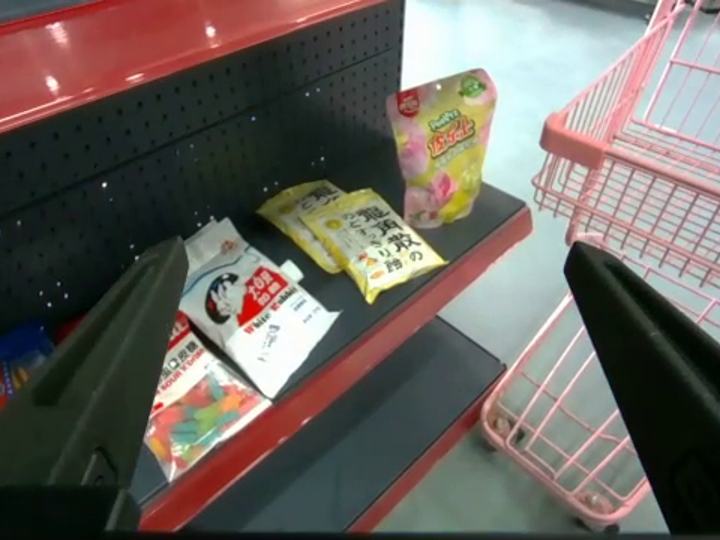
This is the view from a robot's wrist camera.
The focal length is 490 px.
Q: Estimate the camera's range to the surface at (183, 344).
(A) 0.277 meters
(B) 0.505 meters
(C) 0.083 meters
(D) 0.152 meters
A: B
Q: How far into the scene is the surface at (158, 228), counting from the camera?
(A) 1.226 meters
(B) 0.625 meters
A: B
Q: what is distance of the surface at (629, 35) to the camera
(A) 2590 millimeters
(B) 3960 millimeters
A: A
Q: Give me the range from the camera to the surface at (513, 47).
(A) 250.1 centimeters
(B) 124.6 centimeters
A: A
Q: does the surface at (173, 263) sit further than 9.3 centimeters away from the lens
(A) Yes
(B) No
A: A
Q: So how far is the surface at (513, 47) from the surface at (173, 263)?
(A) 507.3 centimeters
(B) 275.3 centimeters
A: B
